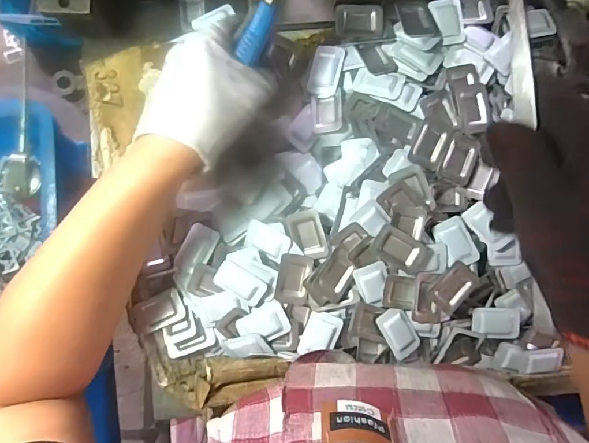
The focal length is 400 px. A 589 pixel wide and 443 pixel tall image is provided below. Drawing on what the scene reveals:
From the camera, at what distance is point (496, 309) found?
0.352 m

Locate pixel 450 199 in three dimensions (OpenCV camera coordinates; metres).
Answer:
(0.128, -0.018, 0.339)

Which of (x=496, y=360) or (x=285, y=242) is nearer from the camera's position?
(x=285, y=242)

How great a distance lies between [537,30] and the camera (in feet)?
1.173

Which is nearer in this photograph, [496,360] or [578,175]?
[578,175]

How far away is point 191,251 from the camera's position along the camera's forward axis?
1.083 feet

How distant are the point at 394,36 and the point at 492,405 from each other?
0.935 feet

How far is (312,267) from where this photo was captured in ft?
1.056

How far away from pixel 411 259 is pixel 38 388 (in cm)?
27.6

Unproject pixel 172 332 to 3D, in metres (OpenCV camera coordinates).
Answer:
(-0.100, 0.091, 0.324)

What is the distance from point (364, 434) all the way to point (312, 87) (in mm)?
268

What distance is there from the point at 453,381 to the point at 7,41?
142.1 centimetres

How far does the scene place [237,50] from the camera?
0.916 ft

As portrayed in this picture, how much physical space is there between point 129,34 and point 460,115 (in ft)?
1.056

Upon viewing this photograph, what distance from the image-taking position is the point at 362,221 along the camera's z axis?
320 millimetres

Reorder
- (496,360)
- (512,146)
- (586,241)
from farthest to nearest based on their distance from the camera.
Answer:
(496,360)
(512,146)
(586,241)

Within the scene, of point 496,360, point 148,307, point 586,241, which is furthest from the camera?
point 496,360

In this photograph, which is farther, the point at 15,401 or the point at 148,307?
the point at 148,307

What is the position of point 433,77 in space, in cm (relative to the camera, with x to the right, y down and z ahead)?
(11.7, -12.2, 34.8)

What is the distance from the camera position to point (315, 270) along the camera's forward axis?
322 mm

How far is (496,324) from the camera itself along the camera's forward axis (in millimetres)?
352

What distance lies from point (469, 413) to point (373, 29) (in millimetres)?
297

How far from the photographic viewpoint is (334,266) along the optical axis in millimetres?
322
